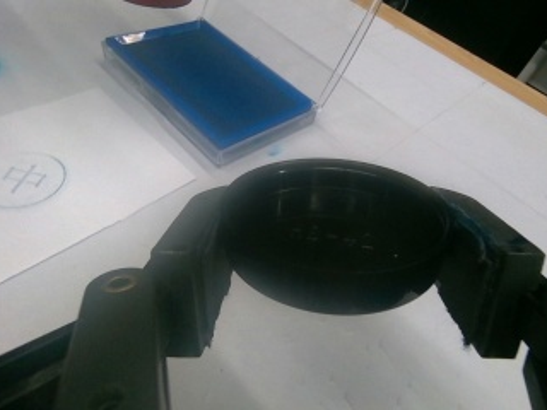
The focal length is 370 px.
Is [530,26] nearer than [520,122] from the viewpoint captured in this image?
No

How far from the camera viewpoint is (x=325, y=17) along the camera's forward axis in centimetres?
26.1

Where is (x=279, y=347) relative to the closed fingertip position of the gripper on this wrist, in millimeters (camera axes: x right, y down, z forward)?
(-14, 56, 52)

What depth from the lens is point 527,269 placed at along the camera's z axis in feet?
0.225

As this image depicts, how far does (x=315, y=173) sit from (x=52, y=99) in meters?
0.207

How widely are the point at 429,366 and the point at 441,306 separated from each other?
34 millimetres

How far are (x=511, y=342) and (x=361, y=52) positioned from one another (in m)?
0.340

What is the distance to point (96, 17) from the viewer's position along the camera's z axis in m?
0.314

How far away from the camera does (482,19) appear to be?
1.428 meters

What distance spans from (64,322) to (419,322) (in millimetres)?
161

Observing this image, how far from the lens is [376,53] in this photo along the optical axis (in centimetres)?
36.4

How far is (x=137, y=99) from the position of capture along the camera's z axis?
0.255 meters

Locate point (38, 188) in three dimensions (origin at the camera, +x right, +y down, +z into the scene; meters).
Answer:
(-0.120, -0.008, 0.198)

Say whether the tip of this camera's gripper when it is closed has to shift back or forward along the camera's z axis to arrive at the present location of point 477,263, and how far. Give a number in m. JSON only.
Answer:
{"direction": "back", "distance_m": 0.035}

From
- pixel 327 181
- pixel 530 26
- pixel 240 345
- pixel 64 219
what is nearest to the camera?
pixel 327 181

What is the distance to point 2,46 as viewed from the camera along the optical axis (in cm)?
26.8

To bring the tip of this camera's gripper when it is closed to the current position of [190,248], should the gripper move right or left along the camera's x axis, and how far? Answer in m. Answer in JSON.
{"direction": "left", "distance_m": 0.032}

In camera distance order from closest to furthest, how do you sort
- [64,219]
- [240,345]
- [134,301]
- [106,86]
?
[134,301] < [240,345] < [64,219] < [106,86]

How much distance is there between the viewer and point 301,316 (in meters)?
0.174

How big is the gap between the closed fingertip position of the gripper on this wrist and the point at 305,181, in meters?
0.015

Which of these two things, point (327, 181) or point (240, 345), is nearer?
point (327, 181)

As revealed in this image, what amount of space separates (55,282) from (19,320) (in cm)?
1.9

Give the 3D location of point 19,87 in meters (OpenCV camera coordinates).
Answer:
(-0.160, -0.074, 0.244)

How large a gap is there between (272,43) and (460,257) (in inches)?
11.96

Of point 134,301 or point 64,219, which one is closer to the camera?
point 134,301

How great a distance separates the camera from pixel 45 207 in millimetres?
191

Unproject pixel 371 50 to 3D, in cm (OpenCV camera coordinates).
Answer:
(9.9, -15.6, 36.8)
